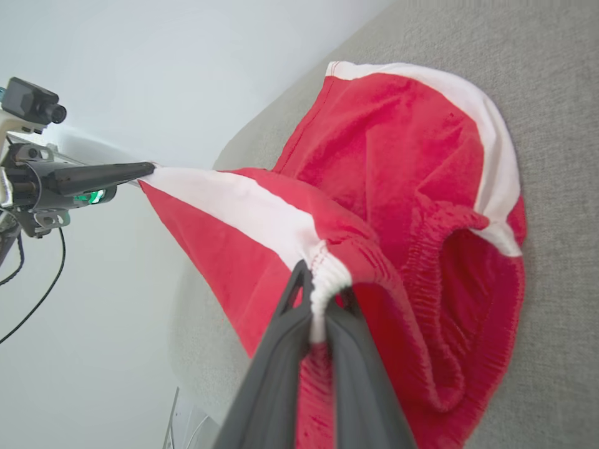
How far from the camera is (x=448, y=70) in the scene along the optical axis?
19.4cm

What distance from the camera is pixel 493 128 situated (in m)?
0.150

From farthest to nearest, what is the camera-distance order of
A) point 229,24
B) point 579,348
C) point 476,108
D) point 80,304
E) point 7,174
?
point 80,304, point 229,24, point 7,174, point 476,108, point 579,348

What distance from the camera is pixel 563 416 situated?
0.351 feet

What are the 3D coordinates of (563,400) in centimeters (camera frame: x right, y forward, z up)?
(10.1, 10.8, -6.8)

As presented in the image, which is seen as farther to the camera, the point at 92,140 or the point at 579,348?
the point at 92,140

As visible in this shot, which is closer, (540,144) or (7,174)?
(540,144)

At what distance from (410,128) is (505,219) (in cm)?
8.9

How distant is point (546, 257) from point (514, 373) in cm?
5.1

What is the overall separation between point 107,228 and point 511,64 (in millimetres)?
948

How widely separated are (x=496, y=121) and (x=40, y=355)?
0.959 metres

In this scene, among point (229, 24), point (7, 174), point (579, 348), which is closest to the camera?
point (579, 348)

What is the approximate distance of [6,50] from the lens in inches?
27.94

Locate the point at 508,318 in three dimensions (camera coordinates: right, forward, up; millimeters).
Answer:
(91, 127, -42)

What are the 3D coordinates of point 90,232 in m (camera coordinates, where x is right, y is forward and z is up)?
(-0.547, 0.837, -0.021)

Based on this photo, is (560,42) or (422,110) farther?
(422,110)

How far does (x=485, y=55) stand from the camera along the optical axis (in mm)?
174

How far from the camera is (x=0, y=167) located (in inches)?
10.45

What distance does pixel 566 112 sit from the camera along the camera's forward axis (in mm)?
130

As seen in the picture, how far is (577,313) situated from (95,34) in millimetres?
862

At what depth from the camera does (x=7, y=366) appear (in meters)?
0.680

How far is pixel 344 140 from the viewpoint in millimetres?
248

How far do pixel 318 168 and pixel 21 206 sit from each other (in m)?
0.264
